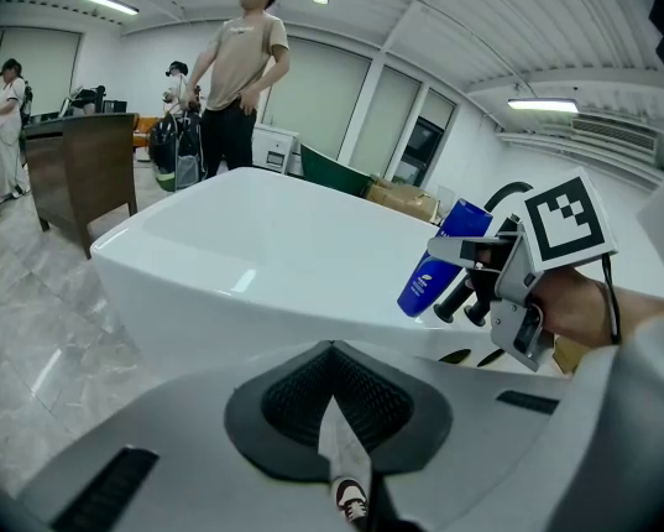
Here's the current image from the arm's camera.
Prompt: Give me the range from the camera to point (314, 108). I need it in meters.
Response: Approx. 2.721 m.

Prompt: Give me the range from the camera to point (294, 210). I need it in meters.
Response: Approx. 0.486 m.

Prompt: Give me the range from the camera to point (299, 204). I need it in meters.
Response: Approx. 0.537 m.

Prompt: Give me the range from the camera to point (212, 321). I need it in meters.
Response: Approx. 0.215 m.

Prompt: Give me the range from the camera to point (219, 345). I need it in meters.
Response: Approx. 0.237 m.

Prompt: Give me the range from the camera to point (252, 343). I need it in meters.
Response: Approx. 0.238 m.

